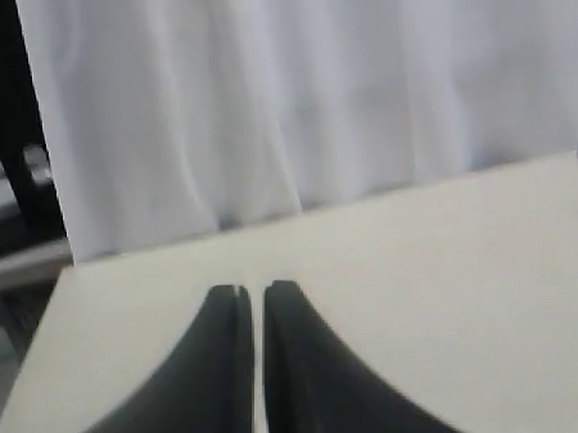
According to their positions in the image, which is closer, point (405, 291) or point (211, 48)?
point (405, 291)

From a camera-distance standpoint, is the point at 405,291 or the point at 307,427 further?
the point at 405,291

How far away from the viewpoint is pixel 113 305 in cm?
60.2

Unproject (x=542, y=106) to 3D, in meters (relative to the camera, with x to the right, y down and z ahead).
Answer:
(0.270, -0.119, 0.694)

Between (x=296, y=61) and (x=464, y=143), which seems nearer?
(x=296, y=61)

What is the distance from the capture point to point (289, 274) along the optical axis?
0.592 metres

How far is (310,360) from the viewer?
0.284ft

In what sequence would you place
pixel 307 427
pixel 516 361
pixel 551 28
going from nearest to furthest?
pixel 307 427
pixel 516 361
pixel 551 28

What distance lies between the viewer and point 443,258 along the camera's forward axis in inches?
22.35

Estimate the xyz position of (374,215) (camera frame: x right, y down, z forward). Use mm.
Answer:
(88, -2, 664)

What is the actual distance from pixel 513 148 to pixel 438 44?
15.2 centimetres

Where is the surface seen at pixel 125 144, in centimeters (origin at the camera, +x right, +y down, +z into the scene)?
(-16.8, -7.4, 63.7)

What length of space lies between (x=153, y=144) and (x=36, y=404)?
0.889 feet

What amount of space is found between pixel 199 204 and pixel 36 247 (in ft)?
0.759

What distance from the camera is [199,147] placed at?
652 mm

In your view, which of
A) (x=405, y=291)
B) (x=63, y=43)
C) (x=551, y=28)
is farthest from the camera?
(x=551, y=28)

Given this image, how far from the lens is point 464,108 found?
0.684 m

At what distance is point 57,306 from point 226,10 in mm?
332

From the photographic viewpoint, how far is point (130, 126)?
629 millimetres

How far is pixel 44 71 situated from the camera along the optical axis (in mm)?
595

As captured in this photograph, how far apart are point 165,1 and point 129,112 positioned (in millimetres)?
114

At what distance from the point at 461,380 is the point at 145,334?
264mm

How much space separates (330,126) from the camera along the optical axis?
2.182 feet
